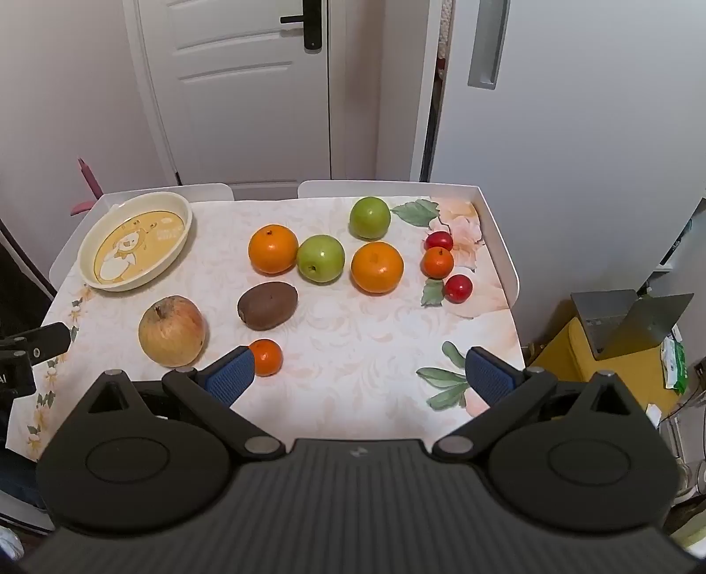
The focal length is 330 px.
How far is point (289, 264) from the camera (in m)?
0.383
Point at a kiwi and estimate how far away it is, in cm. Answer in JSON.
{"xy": [265, 305], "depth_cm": 32.2}
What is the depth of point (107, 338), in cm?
31.6
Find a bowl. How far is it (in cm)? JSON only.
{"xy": [138, 238], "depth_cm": 42.3}
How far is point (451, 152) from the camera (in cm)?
50.2
